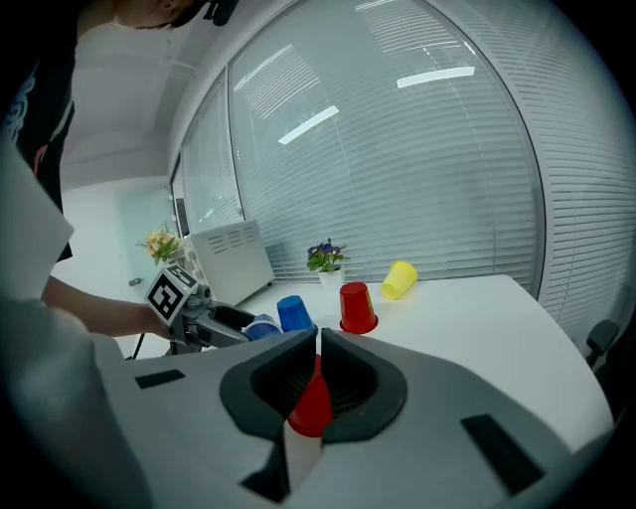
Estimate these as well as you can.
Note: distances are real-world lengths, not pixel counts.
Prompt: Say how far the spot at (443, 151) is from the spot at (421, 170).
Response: ~7.7 cm

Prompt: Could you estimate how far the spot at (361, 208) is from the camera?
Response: ~41.7 cm

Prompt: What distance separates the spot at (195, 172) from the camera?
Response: ~94.9 cm

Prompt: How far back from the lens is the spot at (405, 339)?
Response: ~19.5 cm

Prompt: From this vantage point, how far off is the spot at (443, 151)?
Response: ~26.2 cm

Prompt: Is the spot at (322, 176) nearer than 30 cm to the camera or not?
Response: no

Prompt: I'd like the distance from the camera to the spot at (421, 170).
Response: ~30.6 cm

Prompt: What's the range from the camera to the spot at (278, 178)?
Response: ~53.8 cm

